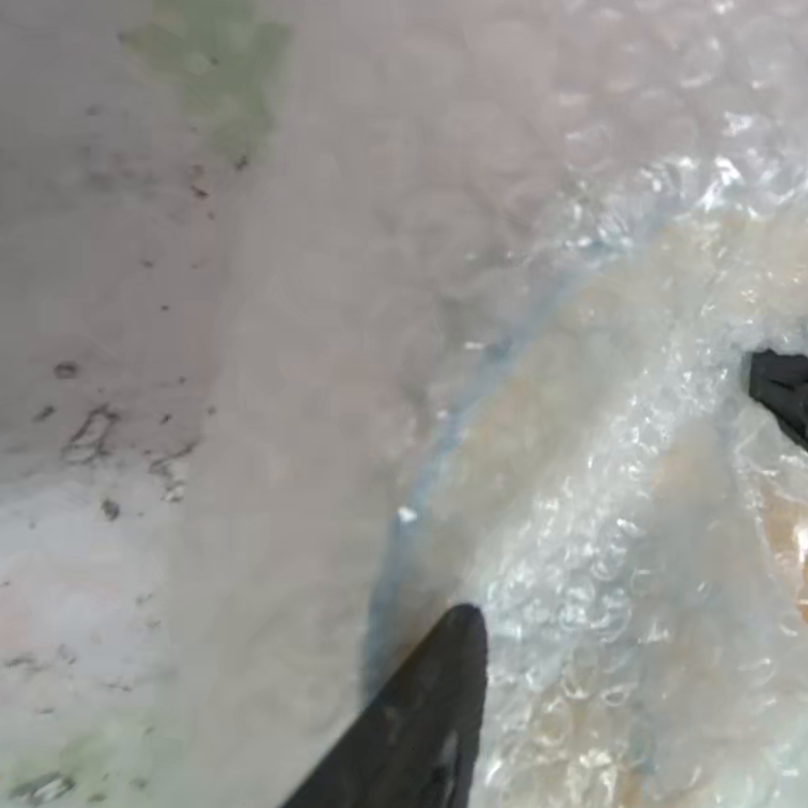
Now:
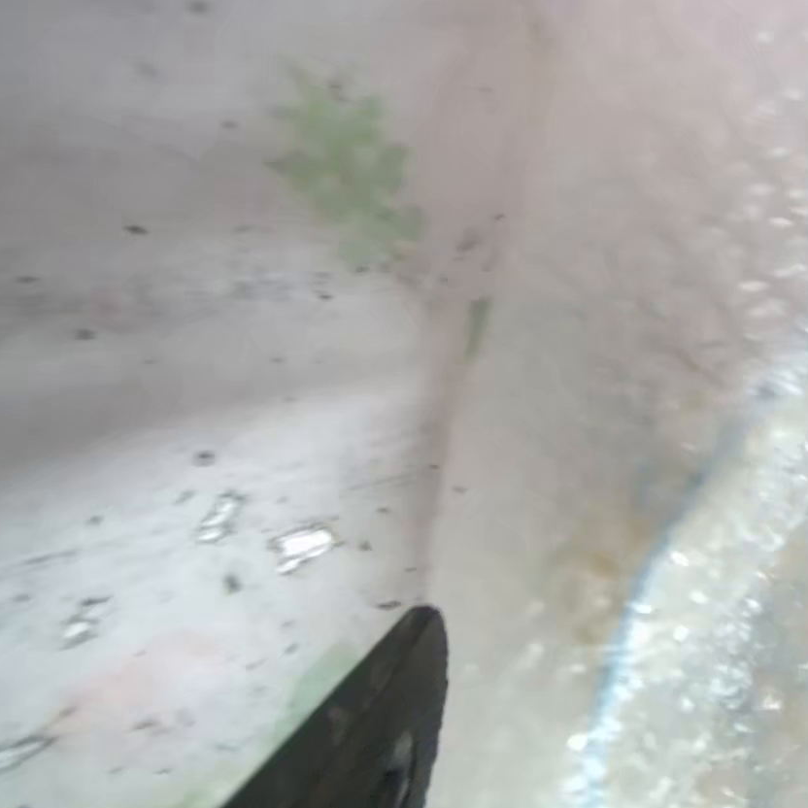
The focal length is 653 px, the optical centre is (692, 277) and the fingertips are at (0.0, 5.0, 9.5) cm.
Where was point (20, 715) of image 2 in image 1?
out of view
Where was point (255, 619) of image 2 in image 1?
[143, 548]
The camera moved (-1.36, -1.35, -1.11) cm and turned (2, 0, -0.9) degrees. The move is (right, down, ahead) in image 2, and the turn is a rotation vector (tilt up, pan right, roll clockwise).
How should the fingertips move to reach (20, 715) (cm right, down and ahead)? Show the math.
Same point in image 1: out of view, so can't triangulate
Depth ≈ 10.4 cm
Right of the camera ≈ -10.7 cm
Down from the camera ≈ 6.6 cm
From the fingertips = (right, down, depth) − fingertips = (-10.7, 6.6, 10.4) − (0.0, 5.0, 9.5) = (-10.7, 1.6, 0.9) cm
Between the fingers? no
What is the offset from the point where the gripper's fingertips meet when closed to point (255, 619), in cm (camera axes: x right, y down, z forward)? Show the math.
Same point in image 1: (143, 548)
Lens distortion: small
With the camera's turn undone = (143, 548) rotated by (-2, 0, 0.9) degrees = (130, 566)
Disparity in x = 130 − 255 = -125 px
Pixels from centre = 130 − 692 = -562 px
Depth = (focal length × move right − pixels from centre × move ahead) / disparity = (653 × (-1.36) − (-562) × (-1.11)) / (-125) = (-888.08 − 623.82) / (-125) = -1511.9 / (-125) = 12.1 cm
Right of the camera ≈ -8.1 cm
Down from the camera ≈ 5.9 cm
From the fingertips = (right, down, depth) − fingertips = (-8.1, 5.9, 12.1) − (0.0, 5.0, 9.5) = (-8.1, 0.9, 2.6) cm
Between the fingers? no
